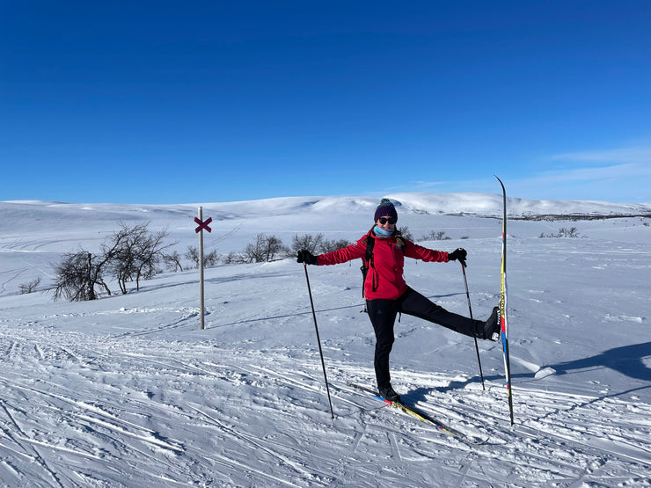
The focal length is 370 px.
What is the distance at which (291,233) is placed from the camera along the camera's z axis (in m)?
63.0

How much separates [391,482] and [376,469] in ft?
0.53

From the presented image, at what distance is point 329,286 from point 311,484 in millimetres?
8953

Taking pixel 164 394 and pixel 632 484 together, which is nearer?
pixel 632 484

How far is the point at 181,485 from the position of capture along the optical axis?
8.44ft

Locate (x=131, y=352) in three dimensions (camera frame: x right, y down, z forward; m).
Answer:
(-3.25, 1.81, 6.16)

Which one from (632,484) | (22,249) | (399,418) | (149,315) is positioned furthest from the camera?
(22,249)

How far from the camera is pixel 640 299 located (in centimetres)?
788

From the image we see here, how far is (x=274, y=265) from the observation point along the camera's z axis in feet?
66.9

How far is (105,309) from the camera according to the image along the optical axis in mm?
11758

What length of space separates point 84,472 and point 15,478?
45 centimetres

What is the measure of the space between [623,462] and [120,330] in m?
8.88

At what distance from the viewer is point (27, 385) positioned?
4578 millimetres

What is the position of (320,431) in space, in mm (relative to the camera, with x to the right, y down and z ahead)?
(-44, 1687, 3307)

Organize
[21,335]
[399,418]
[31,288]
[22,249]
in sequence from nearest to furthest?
[399,418] → [21,335] → [31,288] → [22,249]

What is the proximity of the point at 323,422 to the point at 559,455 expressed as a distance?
1.91m

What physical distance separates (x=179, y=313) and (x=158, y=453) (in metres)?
7.34

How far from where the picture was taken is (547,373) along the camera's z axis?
14.1ft

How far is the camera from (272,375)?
4.69 m

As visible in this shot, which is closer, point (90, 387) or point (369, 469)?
point (369, 469)

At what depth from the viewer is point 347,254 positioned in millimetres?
3809

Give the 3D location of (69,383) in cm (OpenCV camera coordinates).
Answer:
(-321, 175, 460)
